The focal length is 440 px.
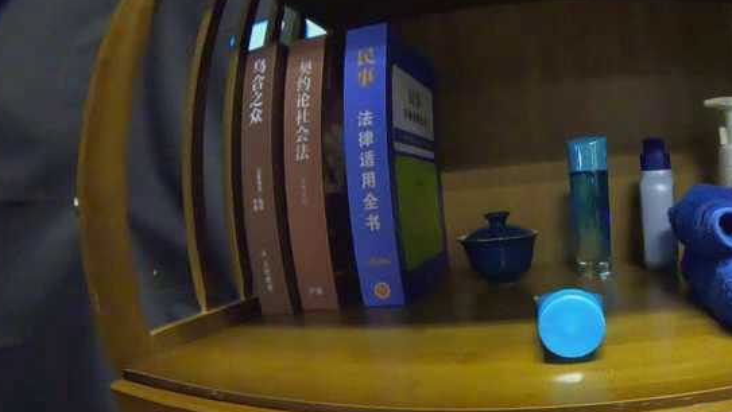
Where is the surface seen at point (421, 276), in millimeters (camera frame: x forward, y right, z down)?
(393, 49, 72)

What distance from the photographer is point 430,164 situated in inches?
18.22

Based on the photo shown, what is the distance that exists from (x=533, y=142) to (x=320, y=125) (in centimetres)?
23.6

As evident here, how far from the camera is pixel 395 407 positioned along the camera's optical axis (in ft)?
0.51

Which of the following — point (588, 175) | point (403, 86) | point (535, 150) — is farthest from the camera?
point (535, 150)

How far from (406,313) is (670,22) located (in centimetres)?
46.3

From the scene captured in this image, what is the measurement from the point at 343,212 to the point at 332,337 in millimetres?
141

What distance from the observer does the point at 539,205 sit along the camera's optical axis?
0.45 meters

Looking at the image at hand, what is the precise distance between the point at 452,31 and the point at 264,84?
0.25m

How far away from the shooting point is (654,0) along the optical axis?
393 millimetres

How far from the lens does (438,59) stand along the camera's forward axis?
50.1cm

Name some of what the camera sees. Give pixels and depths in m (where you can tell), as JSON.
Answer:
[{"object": "white bottle", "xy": [657, 206]}, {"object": "blue-capped bottle", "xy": [570, 322], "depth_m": 0.169}, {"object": "desk", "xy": [348, 361], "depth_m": 0.221}, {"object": "tall blue bottle", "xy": [588, 206], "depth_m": 0.348}, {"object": "small dark lidded cup", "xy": [499, 248], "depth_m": 0.353}]

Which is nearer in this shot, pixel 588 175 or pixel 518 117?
pixel 588 175

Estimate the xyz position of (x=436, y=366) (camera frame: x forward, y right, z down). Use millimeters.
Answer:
(192, 28, 85)

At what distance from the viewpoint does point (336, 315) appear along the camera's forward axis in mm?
335

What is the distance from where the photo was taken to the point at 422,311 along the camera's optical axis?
1.022 ft

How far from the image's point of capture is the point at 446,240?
491mm
